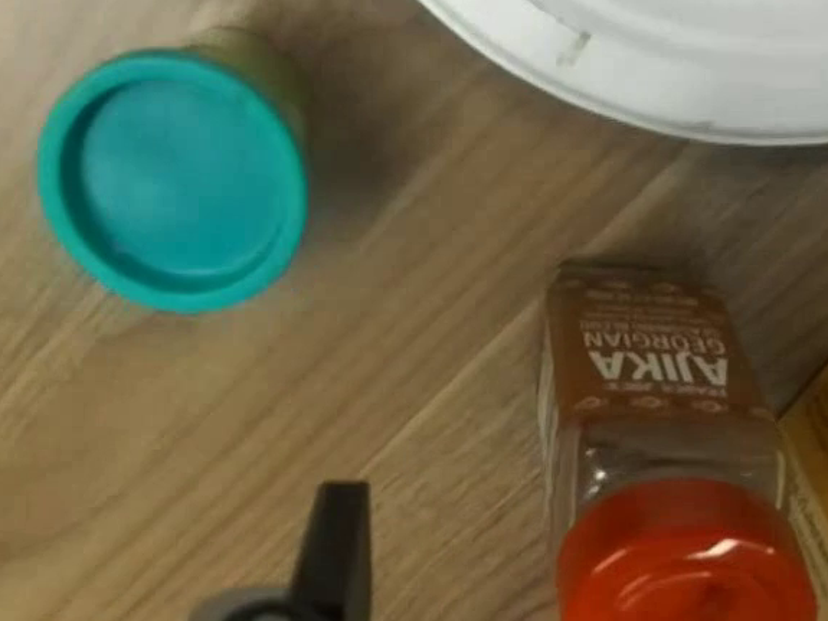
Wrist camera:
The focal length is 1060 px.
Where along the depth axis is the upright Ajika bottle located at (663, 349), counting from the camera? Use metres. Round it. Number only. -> 0.22
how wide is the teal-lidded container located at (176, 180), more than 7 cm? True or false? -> false
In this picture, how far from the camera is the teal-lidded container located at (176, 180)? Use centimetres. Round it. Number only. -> 20
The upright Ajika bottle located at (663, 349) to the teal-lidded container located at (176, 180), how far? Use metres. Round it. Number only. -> 0.10
